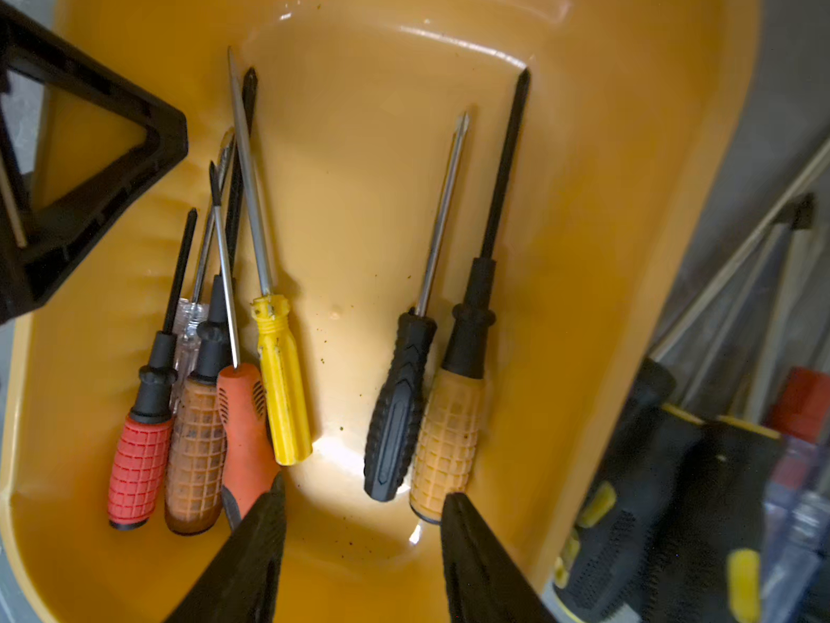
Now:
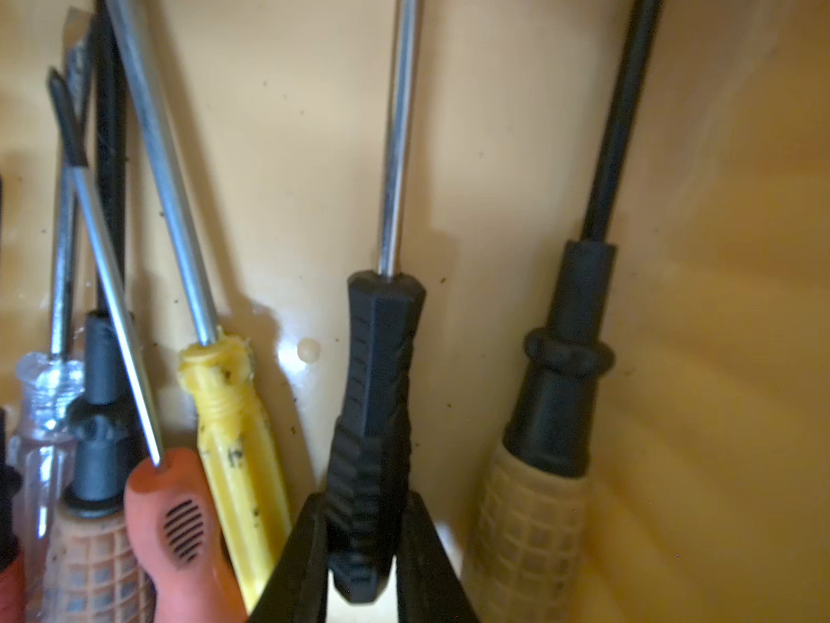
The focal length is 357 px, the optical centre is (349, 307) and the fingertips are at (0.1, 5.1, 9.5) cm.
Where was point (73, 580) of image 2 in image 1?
[192, 419]
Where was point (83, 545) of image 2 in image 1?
[199, 399]
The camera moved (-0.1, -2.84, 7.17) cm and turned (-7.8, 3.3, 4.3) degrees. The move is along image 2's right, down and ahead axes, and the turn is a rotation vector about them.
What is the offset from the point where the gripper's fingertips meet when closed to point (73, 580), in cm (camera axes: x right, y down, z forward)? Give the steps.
Match in image 1: (192, 419)
Lens distortion: small
Without the rotation = (192, 419) rotated by (7.8, -3.3, -4.3) degrees = (180, 382)
Disparity in y = 382 − 580 = -198 px
Pixels from centre = 382 − 307 = 75 px
Depth = (focal length × move down − pixels from centre × move ahead) ÷ disparity = (357 × (-2.84) − 75 × 7.17) ÷ (-198) = (-1013.88 − 537.75) ÷ (-198) = -1551.63 ÷ (-198) = 7.8 cm
Right of the camera ≈ -6.1 cm
Down from the camera ≈ 5.6 cm
Offset = (right, down, depth) − fingertips = (-6.1, 5.6, 7.8) − (0.1, 5.1, 9.5) = (-6.2, 0.5, -1.7) cm
Between the fingers? no
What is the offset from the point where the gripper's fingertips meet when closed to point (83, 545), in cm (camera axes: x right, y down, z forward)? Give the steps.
Match in image 1: (199, 399)
Lens distortion: small
Without the rotation = (199, 399) rotated by (7.8, -3.3, -4.3) degrees = (184, 362)
Disparity in y = 362 − 545 = -183 px
Pixels from centre = 362 − 307 = 55 px
Depth = (focal length × move down − pixels from centre × move ahead) ÷ disparity = (357 × (-2.84) − 55 × 7.17) ÷ (-183) = (-1013.88 − 394.35) ÷ (-183) = -1408.23 ÷ (-183) = 7.7 cm
Right of the camera ≈ -5.7 cm
Down from the camera ≈ 4.8 cm
Offset = (right, down, depth) − fingertips = (-5.7, 4.8, 7.7) − (0.1, 5.1, 9.5) = (-5.8, -0.3, -1.8) cm
Between the fingers? no
